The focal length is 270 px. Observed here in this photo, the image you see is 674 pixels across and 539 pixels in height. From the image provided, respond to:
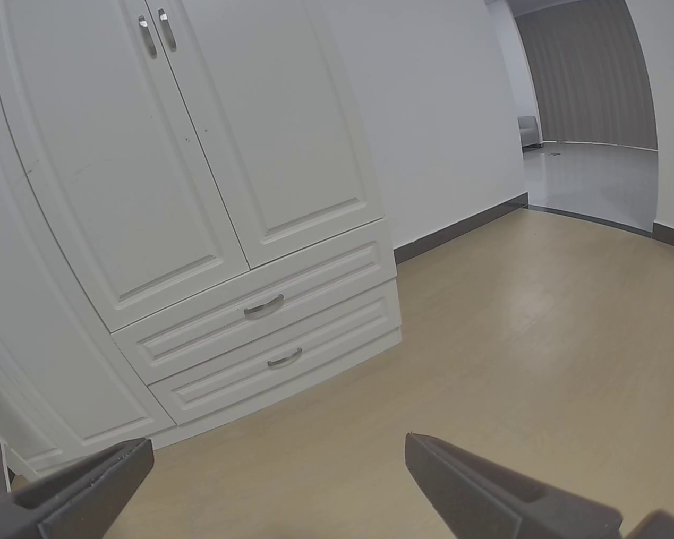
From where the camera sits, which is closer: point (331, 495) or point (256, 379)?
point (331, 495)

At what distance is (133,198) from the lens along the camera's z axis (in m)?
0.490

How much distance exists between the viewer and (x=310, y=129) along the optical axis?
0.632 meters

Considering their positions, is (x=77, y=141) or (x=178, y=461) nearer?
(x=77, y=141)

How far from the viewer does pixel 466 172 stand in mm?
1614

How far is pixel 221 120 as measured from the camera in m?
0.538

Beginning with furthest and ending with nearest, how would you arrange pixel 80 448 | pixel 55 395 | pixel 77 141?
pixel 80 448 → pixel 55 395 → pixel 77 141

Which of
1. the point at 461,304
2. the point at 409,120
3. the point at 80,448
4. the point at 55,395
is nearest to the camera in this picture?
the point at 55,395

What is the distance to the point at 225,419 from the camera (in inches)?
29.22

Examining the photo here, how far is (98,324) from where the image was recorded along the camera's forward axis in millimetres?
501

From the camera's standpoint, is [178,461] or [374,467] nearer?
[374,467]

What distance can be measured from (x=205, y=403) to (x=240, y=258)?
0.449 meters

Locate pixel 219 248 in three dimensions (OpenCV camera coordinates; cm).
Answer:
(-27.1, -5.4, 60.4)

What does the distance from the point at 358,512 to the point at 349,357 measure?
1.526 ft

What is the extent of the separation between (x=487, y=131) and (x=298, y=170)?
158.2 centimetres

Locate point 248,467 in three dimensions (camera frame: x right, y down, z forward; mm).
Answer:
(-214, 525, 591)

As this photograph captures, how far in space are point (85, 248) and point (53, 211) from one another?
11.7 centimetres

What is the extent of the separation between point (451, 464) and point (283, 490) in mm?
667

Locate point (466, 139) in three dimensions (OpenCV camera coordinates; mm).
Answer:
(788, -768, 1559)

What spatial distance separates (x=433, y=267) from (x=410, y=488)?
3.559ft

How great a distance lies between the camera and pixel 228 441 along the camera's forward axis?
2.240 ft

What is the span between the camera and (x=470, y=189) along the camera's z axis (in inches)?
65.36

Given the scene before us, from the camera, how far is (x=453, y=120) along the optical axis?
1.486m
